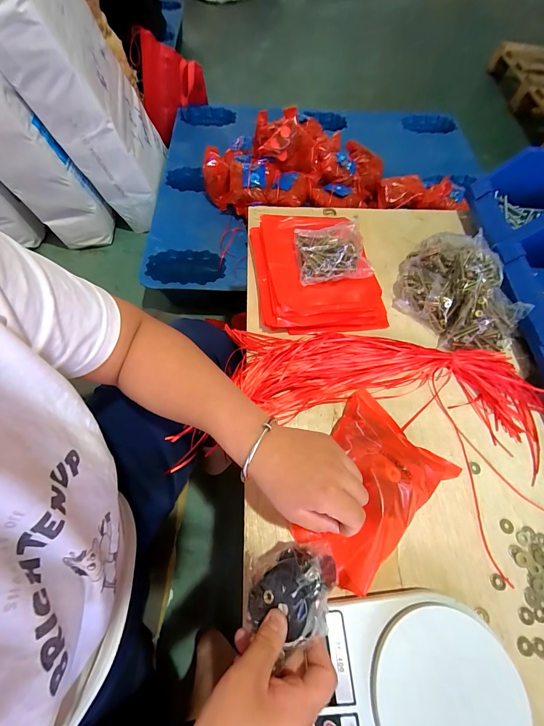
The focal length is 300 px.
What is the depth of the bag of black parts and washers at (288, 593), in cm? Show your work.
Opposite edges: (299, 545), (277, 670)
Real span ~ 11.9 cm
Span in the image = sqrt((299 - 277)**2 + (670 - 545)**2) = 127 px
Depth = focal length * real span / span in the image = 300 * 11.9 / 127 = 28.1 cm
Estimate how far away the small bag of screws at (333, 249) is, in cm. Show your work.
Opposite edges: (296, 257), (363, 248)
Real span ~ 10.8 cm
Span in the image = sqrt((363 - 296)**2 + (257 - 248)**2) = 68 px
Depth = focal length * real span / span in the image = 300 * 10.8 / 68 = 47.6 cm
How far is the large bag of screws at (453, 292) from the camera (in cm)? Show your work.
Opposite edges: (394, 306), (532, 307)
Real span ~ 21.7 cm
Span in the image = sqrt((532 - 394)**2 + (307 - 306)**2) = 138 px
Depth = focal length * real span / span in the image = 300 * 21.7 / 138 = 47.2 cm
